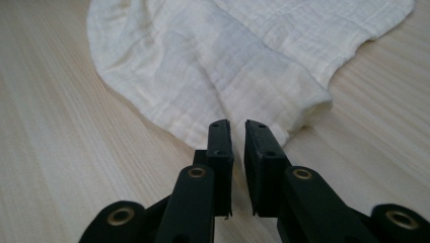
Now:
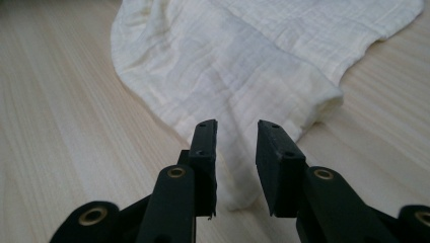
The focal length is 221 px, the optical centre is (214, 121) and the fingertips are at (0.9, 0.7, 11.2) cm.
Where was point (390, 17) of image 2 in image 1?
[380, 16]
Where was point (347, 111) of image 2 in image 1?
[335, 115]
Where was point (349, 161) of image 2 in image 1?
[336, 167]
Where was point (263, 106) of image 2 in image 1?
[249, 108]
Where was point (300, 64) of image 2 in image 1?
[289, 64]
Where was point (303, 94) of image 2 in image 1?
[291, 97]
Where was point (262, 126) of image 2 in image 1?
[248, 125]
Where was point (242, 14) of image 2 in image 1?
[229, 8]
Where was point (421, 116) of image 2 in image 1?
[409, 121]
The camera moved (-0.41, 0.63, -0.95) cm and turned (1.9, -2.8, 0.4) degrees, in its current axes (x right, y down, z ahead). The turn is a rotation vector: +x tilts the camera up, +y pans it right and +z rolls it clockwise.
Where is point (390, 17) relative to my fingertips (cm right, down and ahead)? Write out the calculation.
Same point in image 1: (380, 16)
Lens distortion: small
With the camera's turn undone = (380, 16) rotated by (-1.9, 2.8, -0.4) degrees = (394, 20)
Parallax in x = 394 - 390 = 4 px, too small to triangulate
Depth by eye ~ 18.2 cm
Right of the camera = (x - centre x) * depth / focal length = (390 - 214) * 18.2 / 221 = 14.5 cm
Down from the camera = (y - centre y) * depth / focal length = (17 - 121) * 18.2 / 221 = -8.6 cm
Offset = (right, down, depth) - fingertips = (14.5, -8.6, 18.2) - (0.9, 0.7, 11.2) = (13.6, -9.3, 7.0) cm
Between the fingers? no
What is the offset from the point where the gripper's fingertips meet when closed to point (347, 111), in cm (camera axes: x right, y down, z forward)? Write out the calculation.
Same point in image 1: (335, 115)
Lens distortion: small
With the camera's turn undone = (335, 115) rotated by (-1.9, 2.8, -0.4) degrees = (349, 121)
Parallax in y = 121 - 111 = 10 px
Pixels from centre = 121 - 121 = 0 px
Depth = (focal length * move down - pixels from centre * move ahead) / parallax = (221 * 0.63 - 0 * (-0.95)) / 10 = (139.23 - 0) / 10 = 139.23 / 10 = 13.9 cm
Right of the camera = (x - centre x) * depth / focal length = (347 - 214) * 13.9 / 221 = 8.4 cm
Down from the camera = (y - centre y) * depth / focal length = (111 - 121) * 13.9 / 221 = -0.6 cm
Offset = (right, down, depth) - fingertips = (8.4, -0.6, 13.9) - (0.9, 0.7, 11.2) = (7.5, -1.3, 2.7) cm
Between the fingers? no
